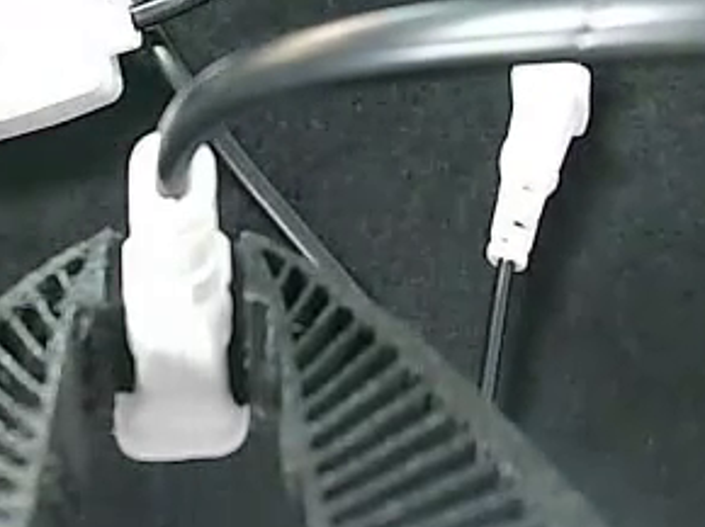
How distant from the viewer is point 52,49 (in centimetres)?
21.7

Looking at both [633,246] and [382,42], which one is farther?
[633,246]

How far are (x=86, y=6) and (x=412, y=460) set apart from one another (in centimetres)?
15.2

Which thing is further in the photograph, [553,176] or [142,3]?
[142,3]

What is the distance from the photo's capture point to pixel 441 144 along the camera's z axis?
22.8 cm

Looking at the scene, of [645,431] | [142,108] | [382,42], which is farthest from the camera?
[142,108]

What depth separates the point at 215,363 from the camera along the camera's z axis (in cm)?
12.7

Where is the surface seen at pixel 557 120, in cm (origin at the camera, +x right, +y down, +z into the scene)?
(3.9, -2.7, 21.2)

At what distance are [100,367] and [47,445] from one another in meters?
0.024

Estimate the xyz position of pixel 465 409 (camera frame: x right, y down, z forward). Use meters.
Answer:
(0.010, 0.013, 0.102)

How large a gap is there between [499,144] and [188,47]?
70mm

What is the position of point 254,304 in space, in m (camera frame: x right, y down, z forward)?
(-0.011, 0.005, 0.122)

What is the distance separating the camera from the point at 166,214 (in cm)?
11.7

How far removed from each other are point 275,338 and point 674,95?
0.140 m

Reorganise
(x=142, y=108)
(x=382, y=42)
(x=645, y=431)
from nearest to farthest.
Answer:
(x=382, y=42) < (x=645, y=431) < (x=142, y=108)

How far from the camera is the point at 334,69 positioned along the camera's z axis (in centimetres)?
8.1

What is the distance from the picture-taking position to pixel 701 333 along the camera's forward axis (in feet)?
0.706

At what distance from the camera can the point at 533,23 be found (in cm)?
7.3

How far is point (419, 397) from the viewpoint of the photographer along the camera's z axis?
10.4cm

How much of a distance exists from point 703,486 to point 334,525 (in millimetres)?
133

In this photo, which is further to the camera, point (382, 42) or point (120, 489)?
point (120, 489)

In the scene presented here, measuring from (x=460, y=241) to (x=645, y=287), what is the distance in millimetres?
35

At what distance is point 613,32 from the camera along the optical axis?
71mm
